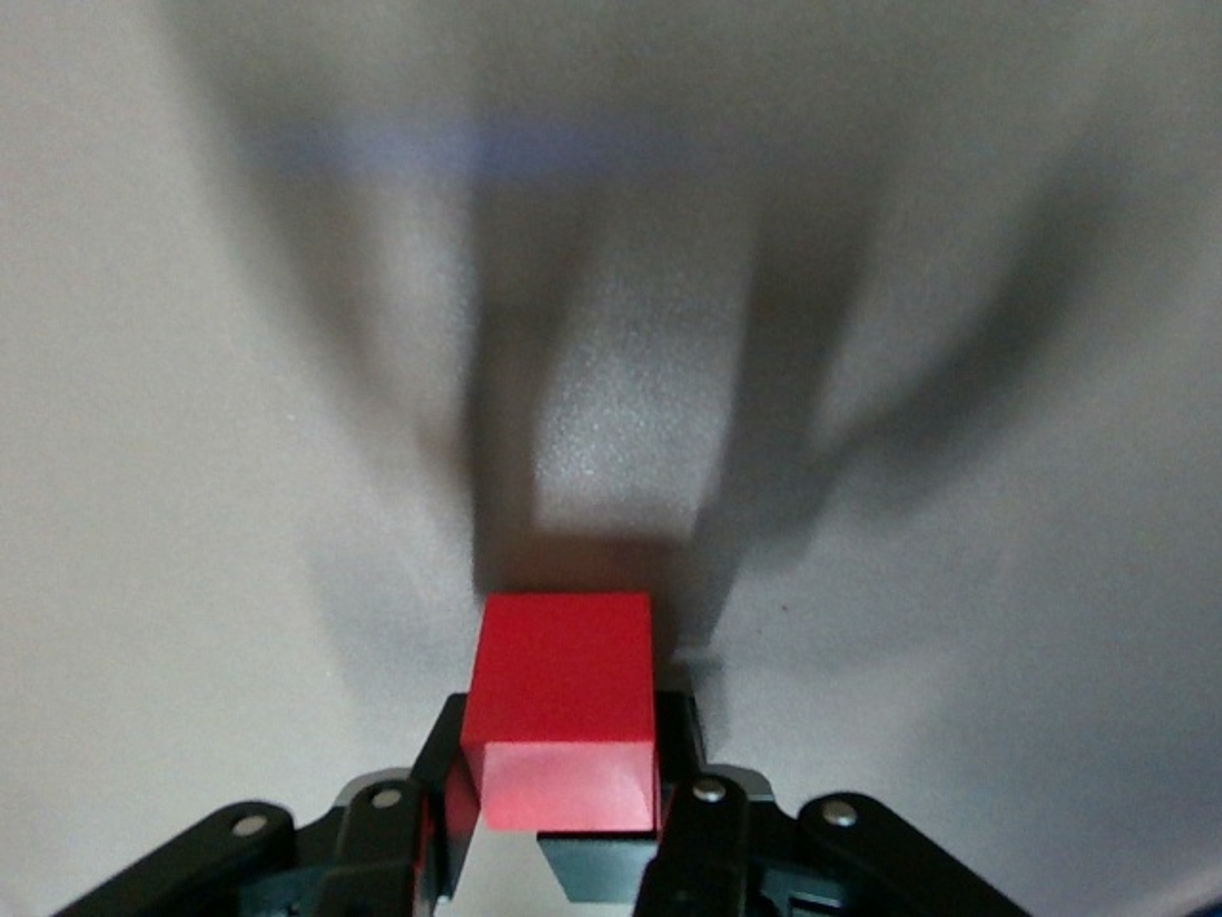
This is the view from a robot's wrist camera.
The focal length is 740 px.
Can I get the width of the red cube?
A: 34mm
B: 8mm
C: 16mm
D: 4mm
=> A
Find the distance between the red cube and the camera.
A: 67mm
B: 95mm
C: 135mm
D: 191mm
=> C
